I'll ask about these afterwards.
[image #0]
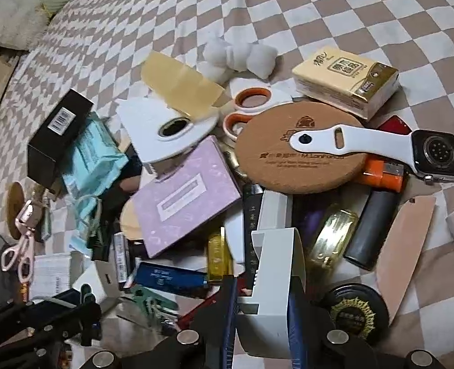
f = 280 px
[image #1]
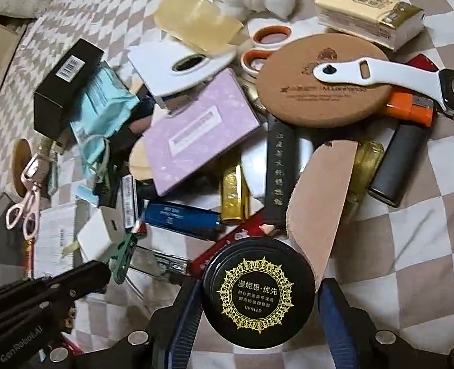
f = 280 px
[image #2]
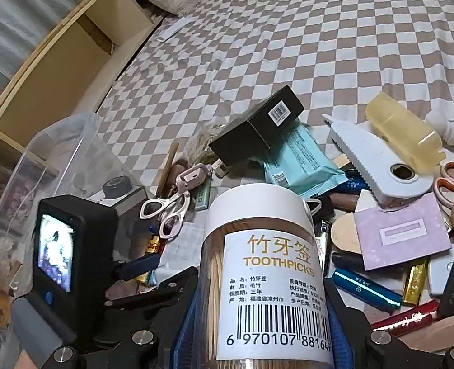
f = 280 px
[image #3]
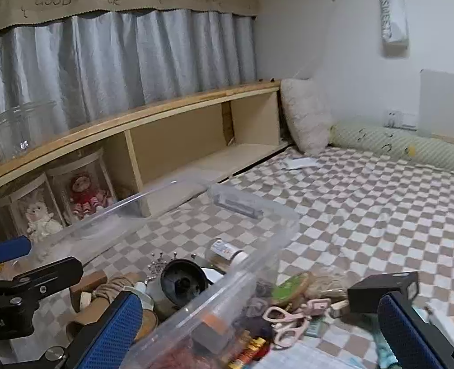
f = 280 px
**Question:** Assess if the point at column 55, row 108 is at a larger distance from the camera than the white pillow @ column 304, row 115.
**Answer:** no

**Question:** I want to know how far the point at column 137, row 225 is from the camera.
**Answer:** 46.9 centimetres

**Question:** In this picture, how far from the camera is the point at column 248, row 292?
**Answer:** 33.4 centimetres

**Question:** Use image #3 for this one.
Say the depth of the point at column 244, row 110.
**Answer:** 124.6 centimetres

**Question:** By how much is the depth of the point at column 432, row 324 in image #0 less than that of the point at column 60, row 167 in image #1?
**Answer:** 23.7 centimetres

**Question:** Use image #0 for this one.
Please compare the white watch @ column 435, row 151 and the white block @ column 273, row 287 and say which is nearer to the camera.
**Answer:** the white block

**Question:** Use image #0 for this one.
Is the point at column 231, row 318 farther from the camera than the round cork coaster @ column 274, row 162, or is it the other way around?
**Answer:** the round cork coaster @ column 274, row 162

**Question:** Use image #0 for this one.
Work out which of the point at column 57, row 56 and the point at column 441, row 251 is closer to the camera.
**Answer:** the point at column 441, row 251

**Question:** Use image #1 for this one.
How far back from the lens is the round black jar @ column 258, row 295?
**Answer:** 10.6 centimetres

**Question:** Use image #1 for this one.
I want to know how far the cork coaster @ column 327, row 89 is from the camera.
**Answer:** 15.9 centimetres

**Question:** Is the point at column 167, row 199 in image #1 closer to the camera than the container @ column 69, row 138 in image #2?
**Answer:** yes

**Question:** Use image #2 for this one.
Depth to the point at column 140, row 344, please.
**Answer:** 7.2 centimetres

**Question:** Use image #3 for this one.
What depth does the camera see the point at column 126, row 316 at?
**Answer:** 9.6 centimetres

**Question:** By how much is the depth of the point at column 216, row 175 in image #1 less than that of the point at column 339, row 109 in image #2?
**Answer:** 16.7 centimetres

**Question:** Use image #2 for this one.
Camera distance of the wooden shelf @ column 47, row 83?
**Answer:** 84.5 centimetres

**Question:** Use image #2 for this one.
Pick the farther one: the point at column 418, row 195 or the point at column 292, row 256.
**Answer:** the point at column 418, row 195

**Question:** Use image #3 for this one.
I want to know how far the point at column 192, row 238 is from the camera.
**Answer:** 53.9 centimetres

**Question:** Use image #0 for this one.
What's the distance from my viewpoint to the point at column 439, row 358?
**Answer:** 11.6 centimetres

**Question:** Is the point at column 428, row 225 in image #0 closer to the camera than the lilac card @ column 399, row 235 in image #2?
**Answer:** yes

